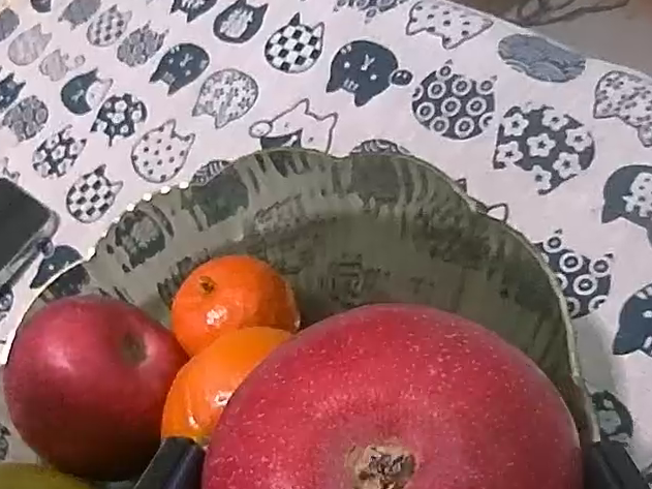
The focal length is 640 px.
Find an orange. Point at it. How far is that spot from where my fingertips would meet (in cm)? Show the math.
Where the fingertips would meet: pixel (395, 465), depth: about 12.9 cm
Orange: pixel (231, 294), depth: about 21.9 cm
Forward = object depth - fingertip depth = 21.9 - 12.9 = 9.0 cm
Right of the fingertips: about -5.7 cm
Down from the fingertips: about -3.5 cm
Distance = sqrt(forward^2 + right^2 + down^2) = sqrt(9.0^2 + (-5.7)^2 + (-3.5)^2) = 11.2 cm
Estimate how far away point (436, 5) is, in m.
0.299
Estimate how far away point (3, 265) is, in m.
0.307
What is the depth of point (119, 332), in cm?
21.2
